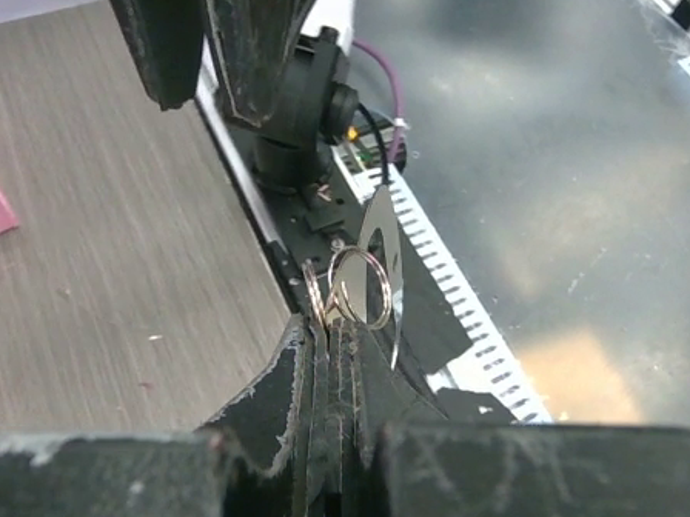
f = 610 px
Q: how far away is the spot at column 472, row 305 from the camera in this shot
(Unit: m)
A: 0.466 m
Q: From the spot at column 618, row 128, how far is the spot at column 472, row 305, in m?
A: 0.245 m
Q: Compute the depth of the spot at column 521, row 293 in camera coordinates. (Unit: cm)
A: 47.5 cm
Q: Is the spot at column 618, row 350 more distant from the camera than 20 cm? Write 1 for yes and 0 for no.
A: 1
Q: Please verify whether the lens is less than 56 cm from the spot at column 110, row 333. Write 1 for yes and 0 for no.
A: 1
